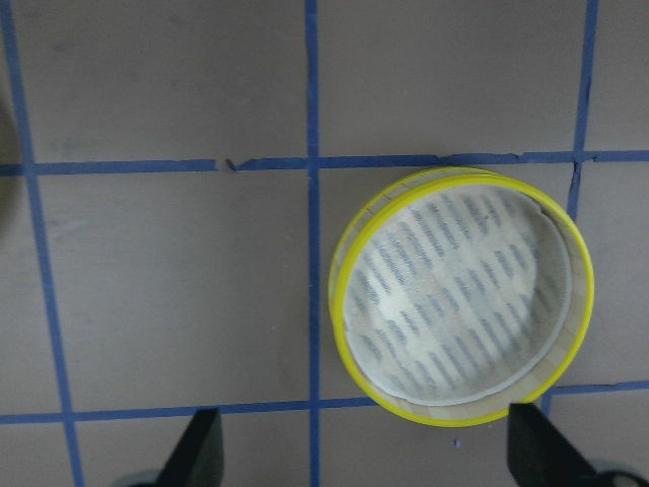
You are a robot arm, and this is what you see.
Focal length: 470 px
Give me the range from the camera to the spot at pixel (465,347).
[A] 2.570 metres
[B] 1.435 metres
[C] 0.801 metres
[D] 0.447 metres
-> D
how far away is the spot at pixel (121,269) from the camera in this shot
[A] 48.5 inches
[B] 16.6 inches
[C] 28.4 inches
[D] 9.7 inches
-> B
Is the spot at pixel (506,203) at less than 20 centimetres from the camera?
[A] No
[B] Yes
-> A
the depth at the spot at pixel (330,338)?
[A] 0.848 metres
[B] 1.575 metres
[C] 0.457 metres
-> C
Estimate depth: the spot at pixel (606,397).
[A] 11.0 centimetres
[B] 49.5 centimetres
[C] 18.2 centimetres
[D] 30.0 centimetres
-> B
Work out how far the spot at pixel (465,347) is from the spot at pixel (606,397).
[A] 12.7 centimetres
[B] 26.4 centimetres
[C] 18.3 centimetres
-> C
